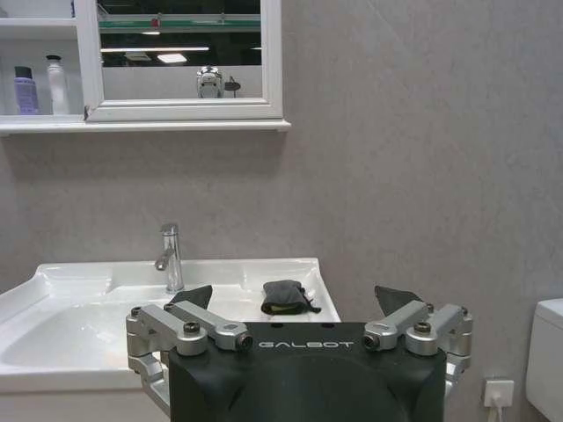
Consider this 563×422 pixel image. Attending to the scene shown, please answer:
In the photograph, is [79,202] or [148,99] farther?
[79,202]

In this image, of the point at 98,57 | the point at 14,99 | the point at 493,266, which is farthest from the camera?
the point at 493,266

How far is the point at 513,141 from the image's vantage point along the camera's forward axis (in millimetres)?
963

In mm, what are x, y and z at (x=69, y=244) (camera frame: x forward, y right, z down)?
(983, -594, 91)

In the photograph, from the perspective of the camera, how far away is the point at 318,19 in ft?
2.956

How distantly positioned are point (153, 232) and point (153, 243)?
0.111 ft

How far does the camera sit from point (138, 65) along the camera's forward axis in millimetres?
827

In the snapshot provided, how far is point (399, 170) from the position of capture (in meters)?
0.971

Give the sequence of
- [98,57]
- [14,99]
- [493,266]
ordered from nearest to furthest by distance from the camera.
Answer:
[98,57], [14,99], [493,266]

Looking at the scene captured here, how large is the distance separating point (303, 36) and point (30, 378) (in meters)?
0.941

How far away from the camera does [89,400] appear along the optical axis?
0.557 metres

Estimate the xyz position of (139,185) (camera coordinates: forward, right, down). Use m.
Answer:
(0.960, -0.384, -0.076)

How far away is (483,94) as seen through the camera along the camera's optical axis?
37.07 inches

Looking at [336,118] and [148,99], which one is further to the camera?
[336,118]

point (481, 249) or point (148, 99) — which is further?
point (481, 249)

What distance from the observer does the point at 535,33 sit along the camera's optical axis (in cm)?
91.8

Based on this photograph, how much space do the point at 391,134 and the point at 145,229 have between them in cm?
74.3

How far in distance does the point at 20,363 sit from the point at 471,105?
4.022 ft

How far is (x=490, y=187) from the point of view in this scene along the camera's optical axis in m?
0.983

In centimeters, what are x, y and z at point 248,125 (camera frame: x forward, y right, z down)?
(82.8, -6.8, -21.2)

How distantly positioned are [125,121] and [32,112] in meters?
0.250

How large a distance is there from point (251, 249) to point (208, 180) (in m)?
0.231

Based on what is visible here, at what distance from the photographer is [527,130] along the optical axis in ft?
3.145
